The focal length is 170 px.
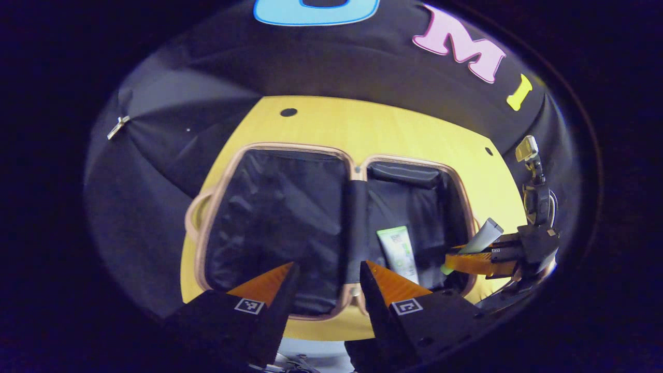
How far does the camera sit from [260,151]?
31.6cm

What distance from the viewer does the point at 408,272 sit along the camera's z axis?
23.5 centimetres

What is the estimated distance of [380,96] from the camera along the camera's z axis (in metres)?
0.45

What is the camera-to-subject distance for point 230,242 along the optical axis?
0.779 ft

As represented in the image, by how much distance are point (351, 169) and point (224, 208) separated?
24.6 centimetres

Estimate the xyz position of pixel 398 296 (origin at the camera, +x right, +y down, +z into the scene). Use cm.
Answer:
(4.0, 7.2, 7.4)

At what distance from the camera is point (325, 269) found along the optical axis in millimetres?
228

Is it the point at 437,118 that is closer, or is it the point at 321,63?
the point at 321,63

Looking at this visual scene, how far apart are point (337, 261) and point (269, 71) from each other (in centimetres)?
56.8

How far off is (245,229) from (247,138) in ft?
0.93

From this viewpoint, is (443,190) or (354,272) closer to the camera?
(354,272)

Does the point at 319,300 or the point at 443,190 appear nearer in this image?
the point at 319,300

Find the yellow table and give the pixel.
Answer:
(331, 127)

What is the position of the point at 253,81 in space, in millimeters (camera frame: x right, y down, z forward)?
(-248, -392, 376)

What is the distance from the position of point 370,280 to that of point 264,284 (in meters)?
0.07

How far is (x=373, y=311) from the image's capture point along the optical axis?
7.4cm

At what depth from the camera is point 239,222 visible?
261mm

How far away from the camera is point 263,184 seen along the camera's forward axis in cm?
30.5
